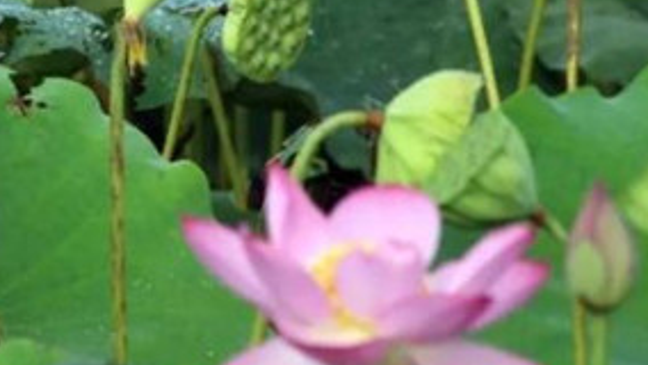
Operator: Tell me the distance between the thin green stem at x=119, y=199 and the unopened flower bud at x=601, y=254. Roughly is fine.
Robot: roughly 0.6 m
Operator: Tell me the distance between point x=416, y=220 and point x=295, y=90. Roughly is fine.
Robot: roughly 1.3 m
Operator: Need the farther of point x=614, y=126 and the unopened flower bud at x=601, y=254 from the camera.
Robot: point x=614, y=126
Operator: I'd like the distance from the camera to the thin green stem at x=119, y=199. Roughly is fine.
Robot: roughly 3.0 m
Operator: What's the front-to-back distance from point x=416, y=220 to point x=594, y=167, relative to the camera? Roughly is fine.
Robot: roughly 0.5 m
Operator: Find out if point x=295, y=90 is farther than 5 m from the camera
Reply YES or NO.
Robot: NO
